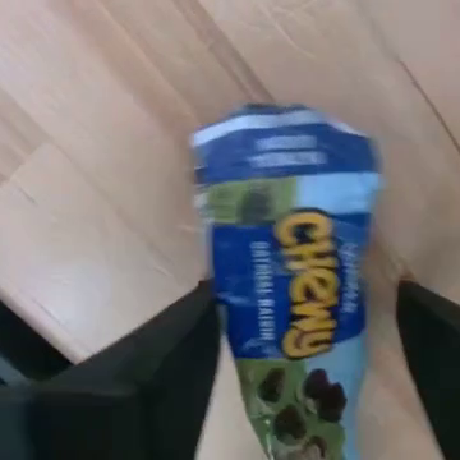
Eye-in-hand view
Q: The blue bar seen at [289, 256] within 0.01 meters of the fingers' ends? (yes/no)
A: no
